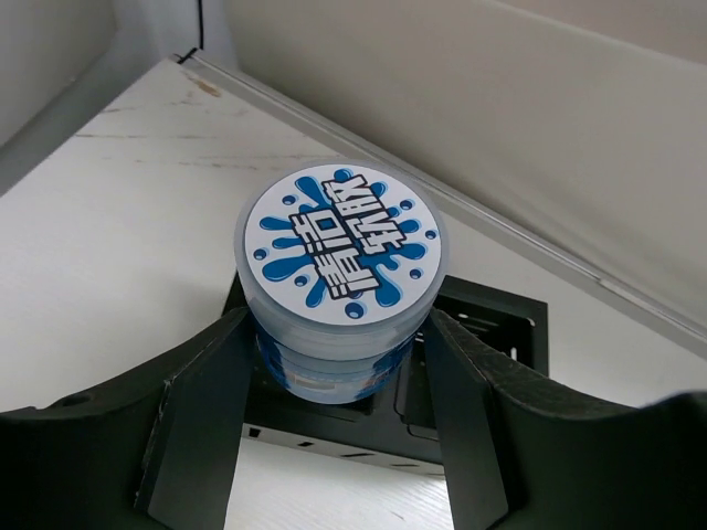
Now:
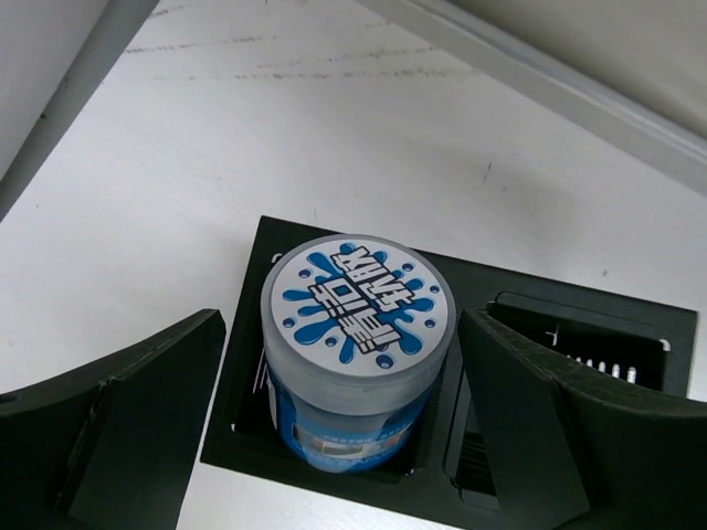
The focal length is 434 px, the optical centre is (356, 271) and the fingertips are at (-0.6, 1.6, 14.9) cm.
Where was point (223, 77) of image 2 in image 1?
[168, 163]
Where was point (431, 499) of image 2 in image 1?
[385, 431]
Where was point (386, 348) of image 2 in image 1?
[359, 295]
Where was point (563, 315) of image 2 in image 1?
[469, 300]
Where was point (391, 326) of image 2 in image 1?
[371, 271]
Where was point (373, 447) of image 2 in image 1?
[346, 387]
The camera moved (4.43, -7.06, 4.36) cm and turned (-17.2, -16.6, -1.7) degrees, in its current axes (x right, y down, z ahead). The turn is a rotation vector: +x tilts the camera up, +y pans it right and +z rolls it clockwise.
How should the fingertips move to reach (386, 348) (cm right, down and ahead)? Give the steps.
Match in image 1: (359, 295)
Lens distortion: small
Corrected for the turn = (359, 295) rotated by (17.2, 16.6, 1.7) degrees = (493, 162)
Disparity in y = 162 - 348 = -186 px
Pixels from centre = 162 - 271 = -109 px
Depth = (focal length × move down - pixels from centre × move ahead) / disparity = (434 × (-7.06) - (-109) × 4.36) / (-186) = (-3064.04 - (-475.24)) / (-186) = -2588.8 / (-186) = 13.9 cm
Right of the camera = (x - centre x) × depth / focal length = (386 - 356) × 13.9 / 434 = 1.0 cm
Down from the camera = (y - centre y) × depth / focal length = (348 - 271) × 13.9 / 434 = 2.5 cm
Offset = (right, down, depth) - fingertips = (1.0, 2.5, 13.9) - (-0.6, 1.6, 14.9) = (1.6, 0.9, -1.0) cm
Between the fingers? yes
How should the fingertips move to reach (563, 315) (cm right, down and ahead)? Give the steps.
Match in image 1: (469, 300)
Lens distortion: small
Corrected for the turn = (469, 300) rotated by (17.2, 16.6, 1.7) degrees = (626, 168)
Disparity in y = 168 - 315 = -147 px
Pixels from centre = 168 - 271 = -103 px
Depth = (focal length × move down - pixels from centre × move ahead) / disparity = (434 × (-7.06) - (-103) × 4.36) / (-147) = (-3064.04 - (-449.08)) / (-147) = -2614.96 / (-147) = 17.8 cm
Right of the camera = (x - centre x) × depth / focal length = (563 - 356) × 17.8 / 434 = 8.5 cm
Down from the camera = (y - centre y) × depth / focal length = (315 - 271) × 17.8 / 434 = 1.8 cm
Offset = (right, down, depth) - fingertips = (8.5, 1.8, 17.8) - (-0.6, 1.6, 14.9) = (9.1, 0.2, 2.9) cm
Between the fingers? no
